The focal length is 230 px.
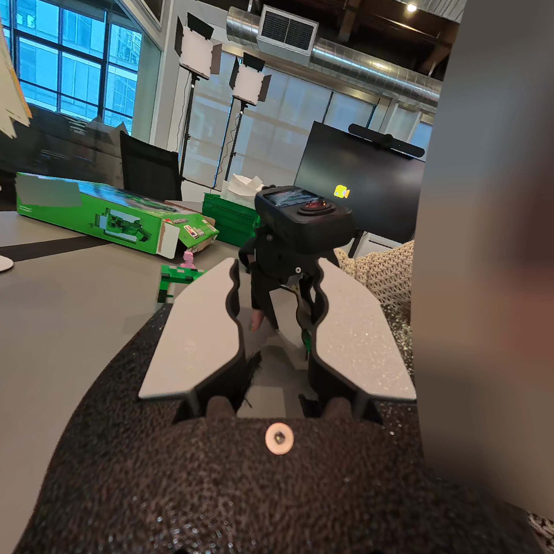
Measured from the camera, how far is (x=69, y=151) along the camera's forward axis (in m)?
3.088

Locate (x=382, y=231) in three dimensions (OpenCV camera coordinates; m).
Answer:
(1.362, -0.589, 2.993)

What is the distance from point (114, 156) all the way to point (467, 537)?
4532 mm

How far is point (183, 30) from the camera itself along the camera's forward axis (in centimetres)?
157.7

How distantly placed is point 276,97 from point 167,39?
5.456ft

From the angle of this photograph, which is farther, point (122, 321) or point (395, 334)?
point (122, 321)

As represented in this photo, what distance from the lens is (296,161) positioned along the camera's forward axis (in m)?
4.062

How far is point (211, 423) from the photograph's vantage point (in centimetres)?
5.2

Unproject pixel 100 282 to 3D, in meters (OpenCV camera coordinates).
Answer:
(-0.236, 0.008, 0.311)

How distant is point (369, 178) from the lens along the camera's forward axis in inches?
110.00

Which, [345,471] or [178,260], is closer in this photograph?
[345,471]

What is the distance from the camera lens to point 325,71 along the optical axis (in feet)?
10.342

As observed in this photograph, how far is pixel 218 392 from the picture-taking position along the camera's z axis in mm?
68

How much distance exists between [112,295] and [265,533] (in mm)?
325

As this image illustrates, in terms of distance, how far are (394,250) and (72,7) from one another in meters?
5.800

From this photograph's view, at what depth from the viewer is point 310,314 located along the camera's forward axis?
25.2 centimetres

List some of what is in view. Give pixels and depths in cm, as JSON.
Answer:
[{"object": "opened green set box", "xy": [114, 218], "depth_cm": 43.5}, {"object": "green bin", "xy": [230, 218], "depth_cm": 71.7}, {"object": "dark screen", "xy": [359, 186], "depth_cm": 282.1}, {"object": "black chair", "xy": [150, 170], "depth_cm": 151.7}, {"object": "worktop", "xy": [60, 314], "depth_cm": 23.5}]

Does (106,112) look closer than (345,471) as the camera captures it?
No
